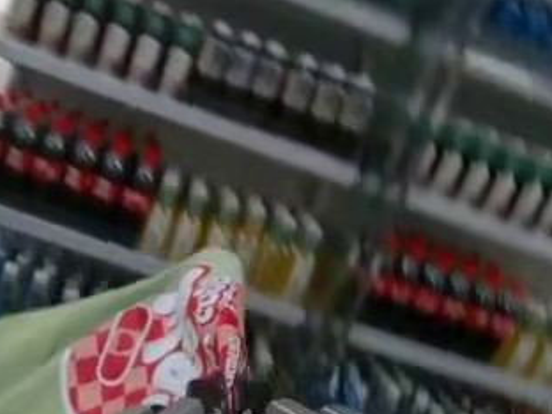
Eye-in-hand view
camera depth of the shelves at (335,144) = 143.2 cm
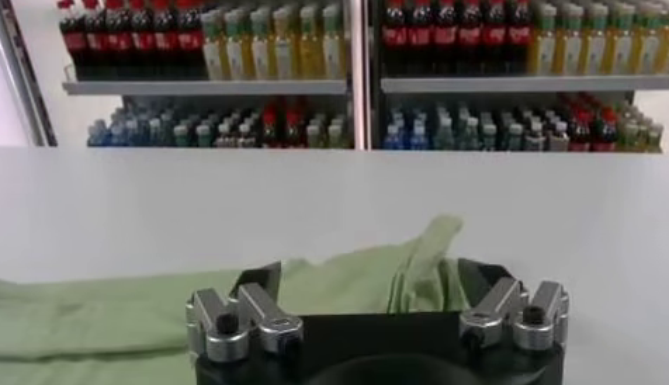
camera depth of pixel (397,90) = 134.3 cm
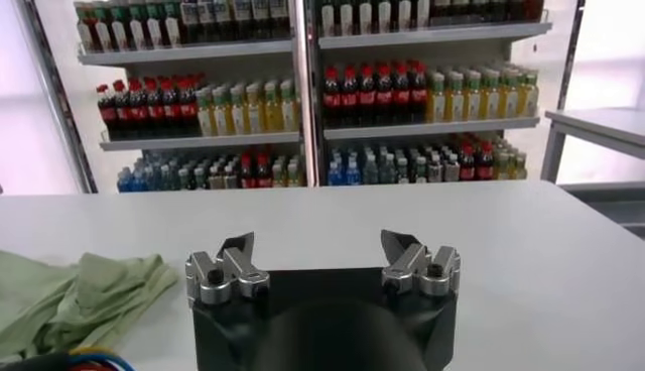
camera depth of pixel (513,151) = 139.3 cm
